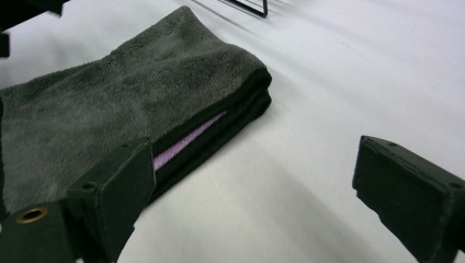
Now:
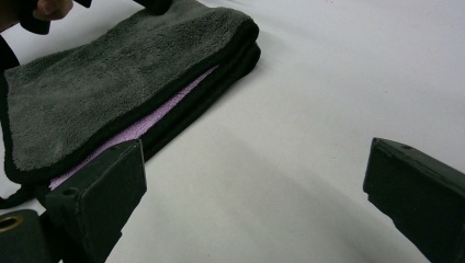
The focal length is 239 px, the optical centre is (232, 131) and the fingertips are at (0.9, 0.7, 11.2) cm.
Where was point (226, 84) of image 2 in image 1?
[233, 132]
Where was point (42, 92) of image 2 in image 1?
[38, 117]
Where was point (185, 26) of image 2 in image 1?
[194, 64]
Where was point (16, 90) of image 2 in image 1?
[12, 112]
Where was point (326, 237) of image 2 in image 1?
out of view
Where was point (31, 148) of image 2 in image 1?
[23, 186]
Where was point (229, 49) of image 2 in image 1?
[239, 96]
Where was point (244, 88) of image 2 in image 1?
[250, 137]
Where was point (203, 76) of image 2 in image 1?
[209, 122]
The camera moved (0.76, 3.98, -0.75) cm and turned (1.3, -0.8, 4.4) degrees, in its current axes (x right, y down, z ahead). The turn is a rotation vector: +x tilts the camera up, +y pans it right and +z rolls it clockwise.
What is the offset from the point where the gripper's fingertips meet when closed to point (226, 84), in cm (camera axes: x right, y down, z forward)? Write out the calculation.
In image 1: (233, 132)
Lens distortion: small
Corrected for the turn = (233, 132) rotated by (-1.3, 0.8, -4.4) degrees = (237, 137)
Disparity in y = 137 − 84 = 53 px
Pixels from centre = 137 − 131 = 6 px
Depth = (focal length × move down − pixels from centre × move ahead) ÷ disparity = (239 × 3.98 − 6 × (-0.75)) ÷ 53 = (951.22 − (-4.5)) ÷ 53 = 955.72 ÷ 53 = 18.0 cm
Right of the camera = (x − centre x) × depth ÷ focal length = (226 − 232) × 18.0 ÷ 239 = -0.5 cm
Down from the camera = (y − centre y) × depth ÷ focal length = (84 − 131) × 18.0 ÷ 239 = -3.5 cm
Offset = (right, down, depth) − fingertips = (-0.5, -3.5, 18.0) − (0.9, 0.7, 11.2) = (-1.4, -4.2, 6.8) cm
Between the fingers? no
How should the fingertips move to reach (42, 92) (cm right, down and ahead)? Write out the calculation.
In image 1: (38, 117)
Lens distortion: small
Corrected for the turn = (38, 117) rotated by (-1.3, 0.8, -4.4) degrees = (43, 137)
Disparity in y = 137 − 92 = 45 px
Pixels from centre = 137 − 131 = 6 px
Depth = (focal length × move down − pixels from centre × move ahead) ÷ disparity = (239 × 3.98 − 6 × (-0.75)) ÷ 45 = (951.22 − (-4.5)) ÷ 45 = 955.72 ÷ 45 = 21.2 cm
Right of the camera ≈ -17.0 cm
Down from the camera ≈ -3.5 cm
Offset = (right, down, depth) − fingertips = (-17.0, -3.5, 21.2) − (0.9, 0.7, 11.2) = (-17.9, -4.2, 10.0) cm
Between the fingers? no
